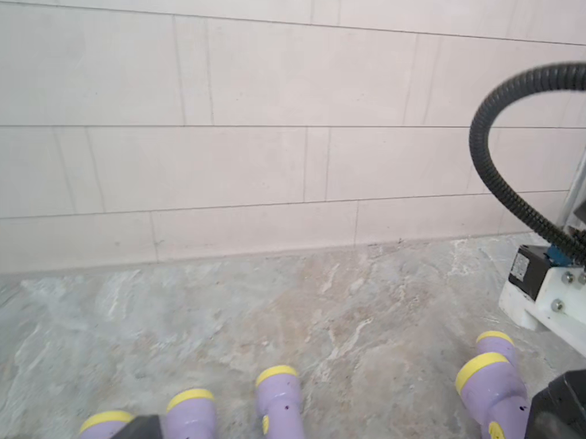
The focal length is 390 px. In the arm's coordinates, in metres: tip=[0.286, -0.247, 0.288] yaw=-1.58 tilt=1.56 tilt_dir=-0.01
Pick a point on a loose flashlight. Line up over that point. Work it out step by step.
Loose flashlight: pixel (496, 344)
Going straight down, the gripper lands: below the picture
Error right in the picture ≈ 0.185 m
Error up in the picture ≈ 0.245 m
Picture right, in the arm's axes = (cos(yaw), sin(yaw)) = (cos(-1.58), sin(-1.58)) = (-0.009, -1.000)
Picture up, in the arm's axes = (-sin(yaw), cos(yaw)) = (1.000, -0.009)
Move = error right × picture right + error up × picture up = 0.185 × (-0.009, -1.000) + 0.245 × (1.000, -0.009) = (0.243, -0.187) m
Target = tip + move = (0.286, -0.247) + (0.243, -0.187) = (0.529, -0.434) m
Distance to move = √(0.243² + (-0.187)²) = 0.307 m
Lined up already (within 0.02 m)? 0.307 ≥ 0.02, so no
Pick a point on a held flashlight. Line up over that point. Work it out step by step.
Held flashlight: pixel (493, 403)
Going straight down, the gripper lands: below the picture
Error right in the picture ≈ 0.151 m
Error up in the picture ≈ 0.165 m
Picture right, in the arm's axes = (cos(yaw), sin(yaw)) = (cos(-1.58), sin(-1.58)) = (-0.009, -1.000)
Picture up, in the arm's axes = (-sin(yaw), cos(yaw)) = (1.000, -0.009)
Move = error right × picture right + error up × picture up = 0.151 × (-0.009, -1.000) + 0.165 × (1.000, -0.009) = (0.164, -0.152) m
Target = tip + move = (0.286, -0.247) + (0.164, -0.152) = (0.450, -0.399) m
Distance to move = √(0.164² + (-0.152)²) = 0.224 m
Lined up already (within 0.02 m)? 0.224 ≥ 0.02, so no
